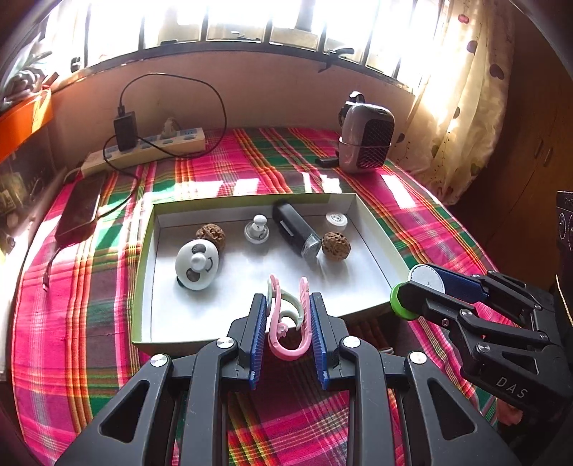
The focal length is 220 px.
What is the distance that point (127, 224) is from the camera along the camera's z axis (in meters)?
0.22

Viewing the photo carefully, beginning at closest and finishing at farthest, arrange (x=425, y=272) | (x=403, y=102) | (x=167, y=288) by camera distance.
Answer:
(x=425, y=272), (x=167, y=288), (x=403, y=102)

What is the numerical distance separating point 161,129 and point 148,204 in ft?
0.89

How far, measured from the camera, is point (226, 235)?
0.23m

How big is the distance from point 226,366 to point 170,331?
4.41 inches

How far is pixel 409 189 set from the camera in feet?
1.29

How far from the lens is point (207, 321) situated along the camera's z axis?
16.6cm

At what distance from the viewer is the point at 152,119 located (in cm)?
36.3

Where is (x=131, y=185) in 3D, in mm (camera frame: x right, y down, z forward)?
(-241, -90, 272)

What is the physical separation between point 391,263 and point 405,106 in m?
0.67

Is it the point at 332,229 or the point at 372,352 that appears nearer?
the point at 372,352

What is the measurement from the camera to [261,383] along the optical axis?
14.0 centimetres

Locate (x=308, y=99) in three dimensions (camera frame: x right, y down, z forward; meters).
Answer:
(0.055, -0.364, 0.469)

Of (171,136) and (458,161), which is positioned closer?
(171,136)

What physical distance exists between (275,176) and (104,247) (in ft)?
0.84

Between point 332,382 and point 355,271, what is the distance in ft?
0.56

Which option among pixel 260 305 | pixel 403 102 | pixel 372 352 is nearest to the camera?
pixel 372 352

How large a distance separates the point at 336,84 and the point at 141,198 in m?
0.52

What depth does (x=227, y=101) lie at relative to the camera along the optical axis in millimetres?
410

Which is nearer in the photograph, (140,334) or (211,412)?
(211,412)

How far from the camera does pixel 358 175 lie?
0.38 meters

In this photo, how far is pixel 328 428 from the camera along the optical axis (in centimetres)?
12.0

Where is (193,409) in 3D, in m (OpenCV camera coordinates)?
(-0.026, 0.047, 0.045)
